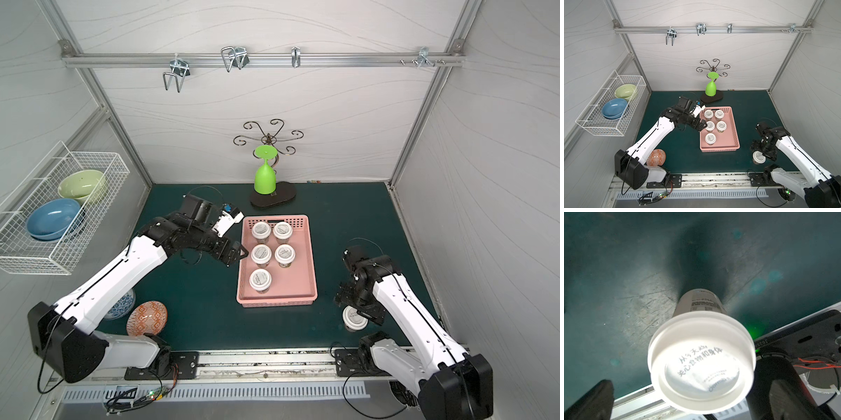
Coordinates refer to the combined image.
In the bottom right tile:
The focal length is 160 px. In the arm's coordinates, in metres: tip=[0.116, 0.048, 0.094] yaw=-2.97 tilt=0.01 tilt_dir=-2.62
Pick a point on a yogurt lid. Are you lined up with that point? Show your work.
Yogurt lid: at (700, 367)
Where the gripper would land: (689, 310)
Offset right in the image: about 0.006 m
Offset up in the image: about 0.010 m, after correcting for the viewing angle (in raw pixels, the point is below the landing spot)
Image right, in the arm's axes = (cos(yaw), sin(yaw)) = (cos(-2.97), sin(-2.97)) = (-0.985, -0.171)
Image up, in the arm's axes = (-sin(yaw), cos(yaw)) = (0.171, -0.985)
Move = offset right * image right + offset up * image up = 0.006 * (-0.985, -0.171) + 0.010 * (0.171, -0.985) = (-0.004, -0.011) m
New position = tip + move = (0.116, 0.048) + (-0.004, -0.011) = (0.112, 0.037) m
Distance to move = sqrt((-0.004)^2 + (-0.011)^2) = 0.012 m
Lined up (within 0.02 m)? 0.012 < 0.02, so yes
